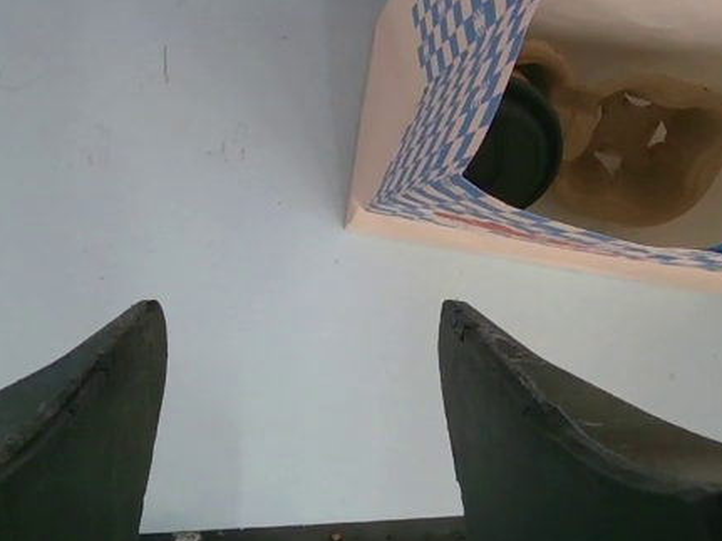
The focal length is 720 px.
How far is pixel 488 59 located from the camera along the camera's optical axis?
270 mm

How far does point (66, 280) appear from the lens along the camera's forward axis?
466 millimetres

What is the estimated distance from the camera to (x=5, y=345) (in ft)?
1.504

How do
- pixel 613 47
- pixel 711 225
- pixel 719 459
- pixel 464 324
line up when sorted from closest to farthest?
1. pixel 719 459
2. pixel 464 324
3. pixel 613 47
4. pixel 711 225

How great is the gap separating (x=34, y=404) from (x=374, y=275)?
16.33 inches

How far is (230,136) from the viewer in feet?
1.598

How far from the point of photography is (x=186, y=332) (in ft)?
1.569

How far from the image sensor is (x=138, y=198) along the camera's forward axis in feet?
1.559

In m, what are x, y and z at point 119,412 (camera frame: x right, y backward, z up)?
(-0.038, -0.111, -0.022)

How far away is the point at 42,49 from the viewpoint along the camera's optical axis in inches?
18.42

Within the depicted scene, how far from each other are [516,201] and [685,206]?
15.5cm

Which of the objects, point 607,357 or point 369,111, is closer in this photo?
point 369,111

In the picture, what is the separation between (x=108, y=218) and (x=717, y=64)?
397 mm

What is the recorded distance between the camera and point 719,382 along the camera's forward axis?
0.541 metres

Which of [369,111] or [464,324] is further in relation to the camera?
[369,111]

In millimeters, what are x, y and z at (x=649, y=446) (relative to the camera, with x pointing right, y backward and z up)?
(30, -78, -18)

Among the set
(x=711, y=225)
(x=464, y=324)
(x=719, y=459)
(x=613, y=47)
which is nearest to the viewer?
(x=719, y=459)

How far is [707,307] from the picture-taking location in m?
0.541

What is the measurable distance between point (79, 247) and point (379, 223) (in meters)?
0.201

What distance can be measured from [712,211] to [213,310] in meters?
0.343

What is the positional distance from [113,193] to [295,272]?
0.441 ft

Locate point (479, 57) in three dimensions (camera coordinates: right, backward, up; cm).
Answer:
(4.8, -29.2, 8.7)
